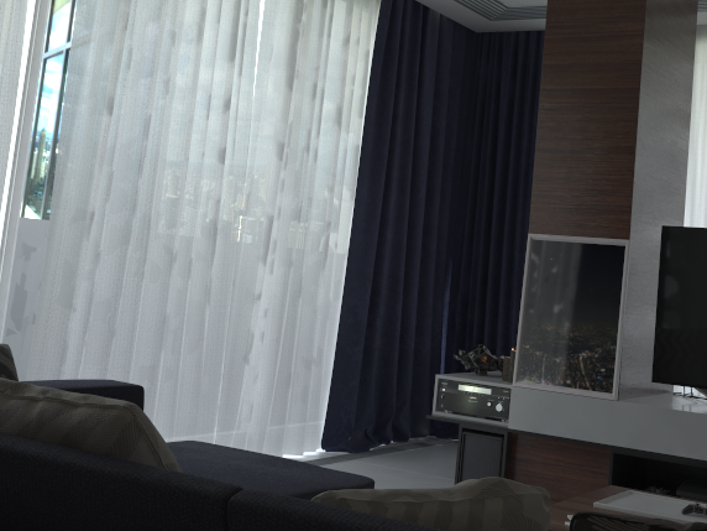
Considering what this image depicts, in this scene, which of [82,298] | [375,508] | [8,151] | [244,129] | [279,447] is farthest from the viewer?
[279,447]

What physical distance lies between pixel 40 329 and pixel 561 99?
2.49 meters

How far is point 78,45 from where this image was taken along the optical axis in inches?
170

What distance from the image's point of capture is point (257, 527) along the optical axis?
5.51 feet

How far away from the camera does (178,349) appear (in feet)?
16.2

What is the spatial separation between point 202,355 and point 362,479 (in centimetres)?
157

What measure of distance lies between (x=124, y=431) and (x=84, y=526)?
0.16m

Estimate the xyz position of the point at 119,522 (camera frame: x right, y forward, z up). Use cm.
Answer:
(-37, 185, -41)

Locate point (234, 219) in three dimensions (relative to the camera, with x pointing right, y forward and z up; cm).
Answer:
(-55, 517, 22)

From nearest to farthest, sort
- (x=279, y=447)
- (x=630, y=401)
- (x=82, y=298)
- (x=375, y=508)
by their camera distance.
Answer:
1. (x=375, y=508)
2. (x=82, y=298)
3. (x=630, y=401)
4. (x=279, y=447)

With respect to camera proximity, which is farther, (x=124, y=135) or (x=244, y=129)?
(x=244, y=129)

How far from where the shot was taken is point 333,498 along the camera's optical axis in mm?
1698

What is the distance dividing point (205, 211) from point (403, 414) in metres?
2.08

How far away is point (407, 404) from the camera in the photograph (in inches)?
256

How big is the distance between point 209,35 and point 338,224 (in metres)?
1.37

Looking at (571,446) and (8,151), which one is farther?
(571,446)

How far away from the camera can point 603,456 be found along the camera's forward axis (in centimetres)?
483

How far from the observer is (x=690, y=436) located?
4564 mm

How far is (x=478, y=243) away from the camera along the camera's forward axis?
6.82m

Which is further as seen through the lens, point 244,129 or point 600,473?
point 244,129

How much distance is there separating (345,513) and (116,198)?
10.4ft

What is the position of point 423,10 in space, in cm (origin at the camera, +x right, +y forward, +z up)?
(41, 643, 153)

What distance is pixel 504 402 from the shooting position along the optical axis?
5.11m
